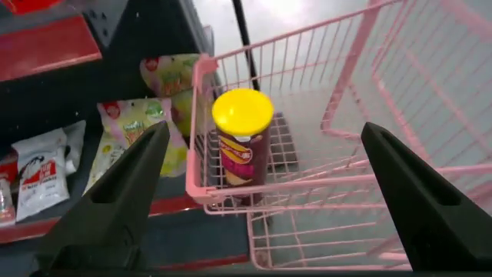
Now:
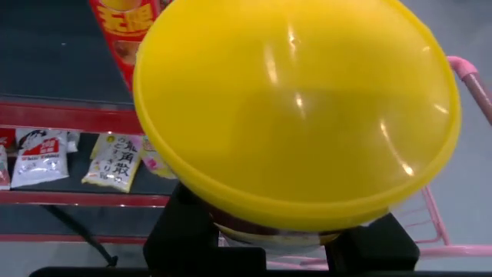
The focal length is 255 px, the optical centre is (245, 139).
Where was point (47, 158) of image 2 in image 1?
[45, 183]
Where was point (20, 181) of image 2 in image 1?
[23, 212]
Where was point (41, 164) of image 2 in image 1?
[41, 190]
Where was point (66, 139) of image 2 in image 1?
[63, 160]
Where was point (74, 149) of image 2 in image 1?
[73, 170]
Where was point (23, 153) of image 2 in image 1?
[23, 182]
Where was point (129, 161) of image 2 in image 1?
hidden
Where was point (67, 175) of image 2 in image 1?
[67, 197]
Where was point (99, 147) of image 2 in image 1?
[96, 160]
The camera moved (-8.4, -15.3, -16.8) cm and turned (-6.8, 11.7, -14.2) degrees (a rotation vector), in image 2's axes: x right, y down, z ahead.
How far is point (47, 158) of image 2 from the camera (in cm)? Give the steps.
Same point in image 1: (45, 183)
Lens distortion: small
Corrected for the turn = (45, 183) rotated by (6.8, -11.7, 14.2) degrees = (-58, 90)
Disparity in x = -58 - 47 = -105 px
Pixels from centre = -58 - 245 = -303 px
Depth = (focal length × move right - pixels from centre × move ahead) / disparity = (255 × (-8.4) - (-303) × (-16.8)) / (-105) = (-2142 - 5090.4) / (-105) = -7232.4 / (-105) = 68.9 cm
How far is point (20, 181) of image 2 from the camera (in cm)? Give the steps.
Same point in image 1: (23, 212)
Lens distortion: small
Corrected for the turn = (23, 212) rotated by (6.8, -11.7, 14.2) degrees = (-96, 118)
Disparity in x = -96 - 20 = -116 px
Pixels from centre = -96 - 245 = -341 px
Depth = (focal length × move right - pixels from centre × move ahead) / disparity = (255 × (-8.4) - (-341) × (-16.8)) / (-116) = (-2142 - 5728.8) / (-116) = -7870.8 / (-116) = 67.9 cm
